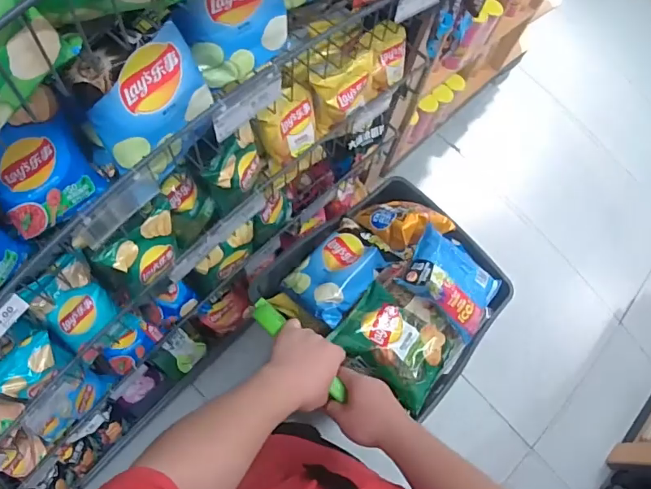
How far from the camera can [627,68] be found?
191.0 cm

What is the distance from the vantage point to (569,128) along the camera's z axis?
1.828m

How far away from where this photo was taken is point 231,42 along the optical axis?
0.577 meters

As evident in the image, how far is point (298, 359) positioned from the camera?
0.559 metres

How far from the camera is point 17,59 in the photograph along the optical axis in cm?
27.0

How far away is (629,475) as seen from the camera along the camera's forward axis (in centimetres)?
125.6

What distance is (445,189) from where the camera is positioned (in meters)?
1.717

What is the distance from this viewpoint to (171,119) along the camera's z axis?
1.710ft
